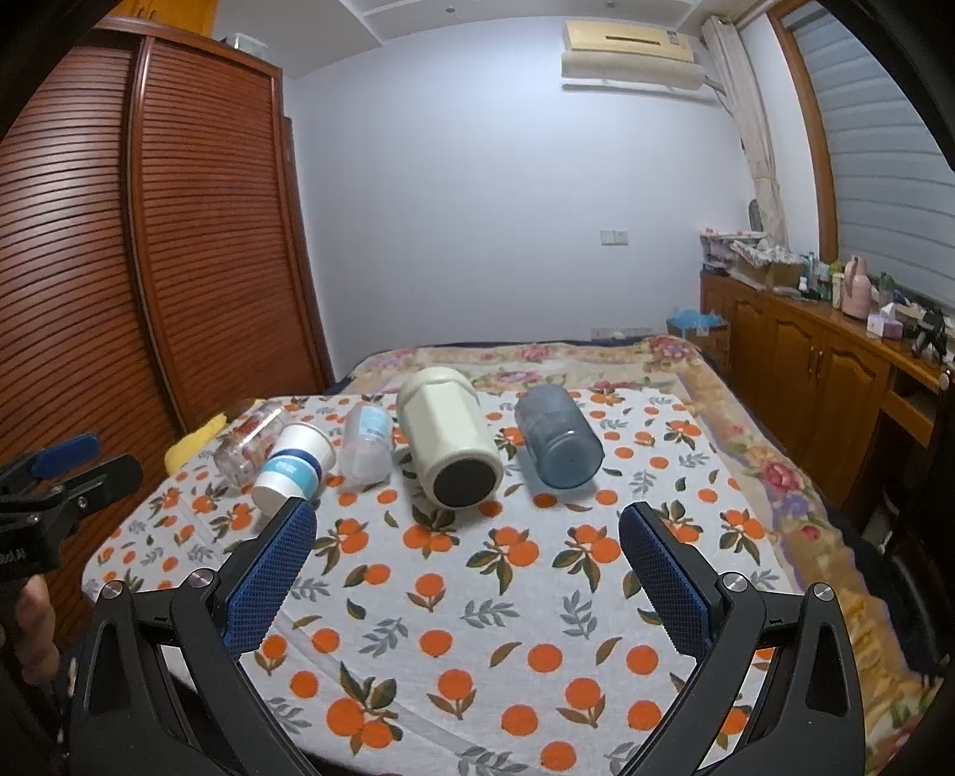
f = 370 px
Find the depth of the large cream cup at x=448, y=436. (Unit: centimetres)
29.8 cm
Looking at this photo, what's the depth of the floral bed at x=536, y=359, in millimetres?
1388 mm
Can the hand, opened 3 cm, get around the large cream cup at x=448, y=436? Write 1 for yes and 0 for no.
0
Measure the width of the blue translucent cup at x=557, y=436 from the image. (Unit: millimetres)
63 mm
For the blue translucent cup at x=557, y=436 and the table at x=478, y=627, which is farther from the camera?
the blue translucent cup
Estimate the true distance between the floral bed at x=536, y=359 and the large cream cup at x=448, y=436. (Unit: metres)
1.139 m
